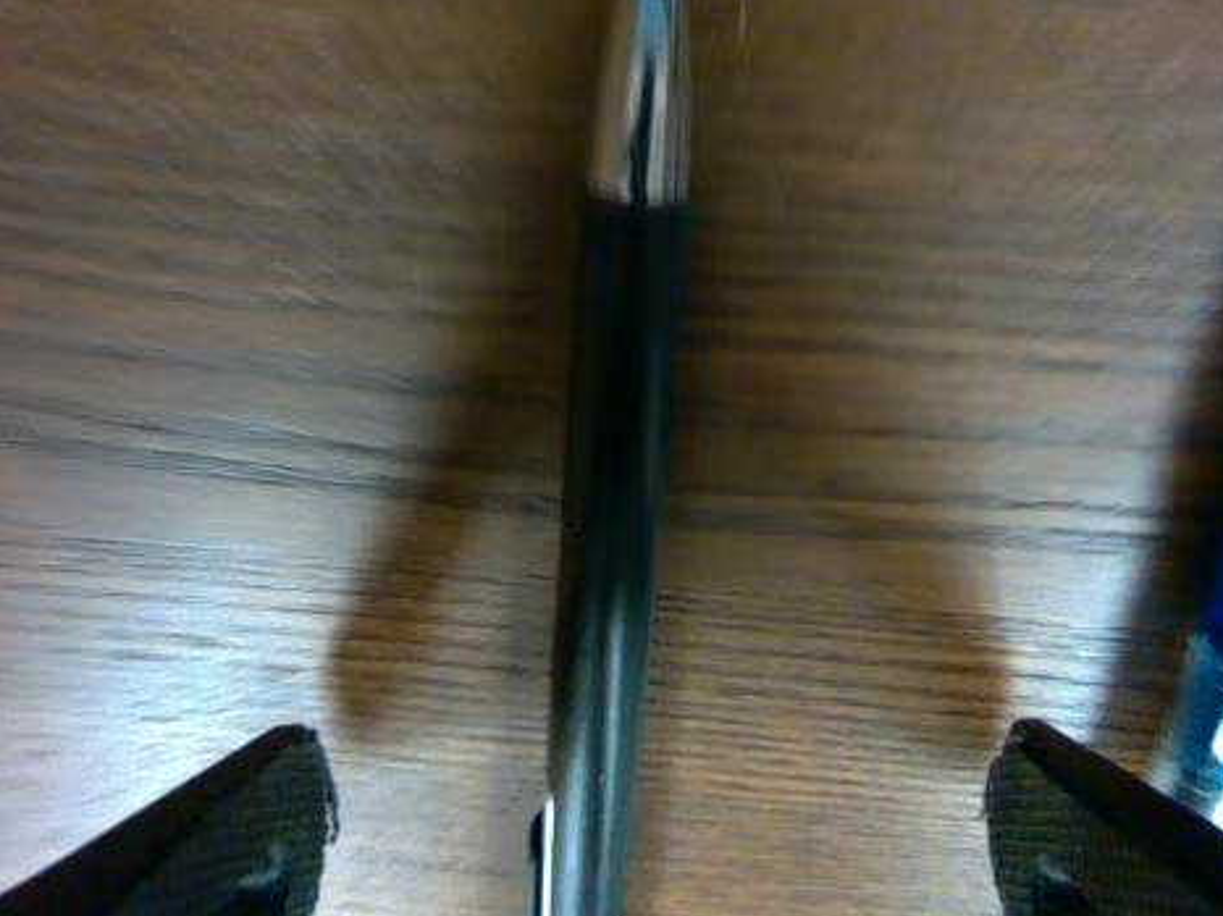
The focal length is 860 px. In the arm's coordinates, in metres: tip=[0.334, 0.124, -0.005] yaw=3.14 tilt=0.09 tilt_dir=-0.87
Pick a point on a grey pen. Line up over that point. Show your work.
Grey pen: pixel (631, 282)
Where the gripper would land: (666, 741)
Offset right in the picture ≈ -0.003 m
Offset up in the picture ≈ 0.054 m
Picture right, in the arm's axes = (cos(yaw), sin(yaw)) = (cos(3.14), sin(3.14)) = (-1.000, 0.002)
Picture up, in the arm's axes = (-sin(yaw), cos(yaw)) = (-0.002, -1.000)
Move = offset right × picture right + offset up × picture up = -0.003 × (-1.000, 0.002) + 0.054 × (-0.002, -1.000) = (0.003, -0.054) m
New position = tip + move = (0.334, 0.124) + (0.003, -0.054) = (0.337, 0.070) m
Distance to move = √(0.003² + (-0.054)²) = 0.054 m
Already lined up (within 0.02 m)? 0.054 ≥ 0.02, so no
